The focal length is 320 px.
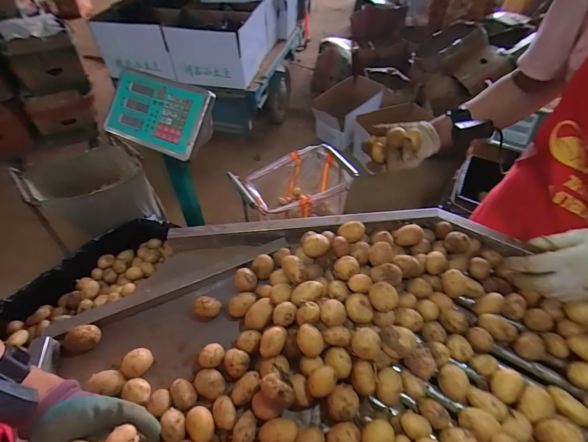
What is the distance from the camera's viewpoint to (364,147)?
2.055 ft

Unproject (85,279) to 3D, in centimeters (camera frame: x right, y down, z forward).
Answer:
(-52.5, 14.8, 81.2)

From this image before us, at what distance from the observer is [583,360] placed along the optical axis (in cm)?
47.8

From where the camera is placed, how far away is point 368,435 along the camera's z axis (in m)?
0.43

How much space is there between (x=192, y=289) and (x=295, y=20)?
229.9 cm

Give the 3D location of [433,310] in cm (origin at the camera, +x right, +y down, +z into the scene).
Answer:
(23.2, 14.9, 53.7)

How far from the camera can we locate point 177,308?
1.927 ft

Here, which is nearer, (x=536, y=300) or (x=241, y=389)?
(x=241, y=389)

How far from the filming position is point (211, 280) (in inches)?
24.03

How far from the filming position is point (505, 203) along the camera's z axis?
2.247 ft

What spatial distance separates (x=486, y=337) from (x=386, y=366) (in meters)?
0.16

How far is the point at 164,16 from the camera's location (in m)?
1.66

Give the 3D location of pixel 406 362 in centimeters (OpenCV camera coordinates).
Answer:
(16.5, 20.7, 47.3)

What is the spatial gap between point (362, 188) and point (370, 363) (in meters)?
1.56

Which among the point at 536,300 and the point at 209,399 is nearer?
the point at 209,399

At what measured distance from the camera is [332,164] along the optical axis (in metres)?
1.02

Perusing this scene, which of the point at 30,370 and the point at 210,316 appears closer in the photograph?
the point at 30,370

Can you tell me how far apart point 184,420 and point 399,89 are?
89.36 inches

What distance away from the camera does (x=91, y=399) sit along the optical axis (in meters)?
0.38

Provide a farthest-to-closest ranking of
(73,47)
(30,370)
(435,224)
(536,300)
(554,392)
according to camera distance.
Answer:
1. (73,47)
2. (435,224)
3. (536,300)
4. (554,392)
5. (30,370)

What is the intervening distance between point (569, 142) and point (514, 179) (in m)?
0.18

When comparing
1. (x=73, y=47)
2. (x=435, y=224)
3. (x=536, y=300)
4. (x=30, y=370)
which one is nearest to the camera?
(x=30, y=370)

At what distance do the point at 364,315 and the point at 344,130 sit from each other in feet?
5.41
